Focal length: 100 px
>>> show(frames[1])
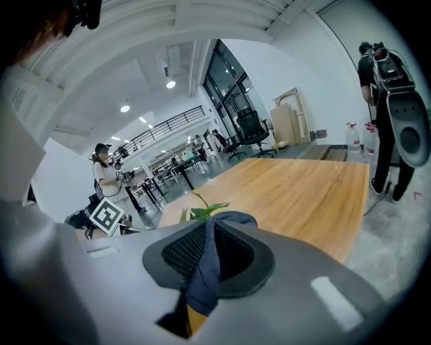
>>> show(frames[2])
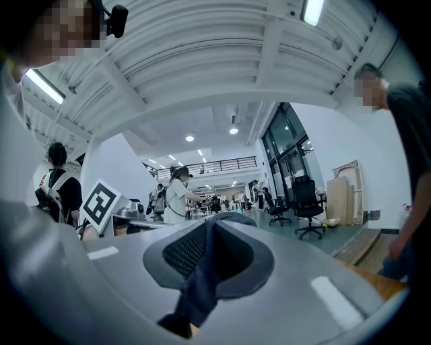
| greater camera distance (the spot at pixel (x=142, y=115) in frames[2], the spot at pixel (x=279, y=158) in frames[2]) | spot at pixel (x=279, y=158) in frames[2] |
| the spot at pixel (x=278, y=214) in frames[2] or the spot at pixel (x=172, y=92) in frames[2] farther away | spot at pixel (x=278, y=214) in frames[2] |
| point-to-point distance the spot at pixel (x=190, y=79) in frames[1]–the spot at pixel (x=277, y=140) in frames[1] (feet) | 18.7 |
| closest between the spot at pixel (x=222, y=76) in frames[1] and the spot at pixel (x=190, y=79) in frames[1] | spot at pixel (x=222, y=76) in frames[1] |
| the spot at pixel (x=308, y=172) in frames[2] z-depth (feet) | 9.6 |
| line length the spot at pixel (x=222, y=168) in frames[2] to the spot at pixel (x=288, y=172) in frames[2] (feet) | 12.7 |
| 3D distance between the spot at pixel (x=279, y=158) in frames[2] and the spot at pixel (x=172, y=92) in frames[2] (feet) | 17.2 |
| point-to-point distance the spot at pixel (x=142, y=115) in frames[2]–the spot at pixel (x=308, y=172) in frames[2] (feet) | 16.4 |
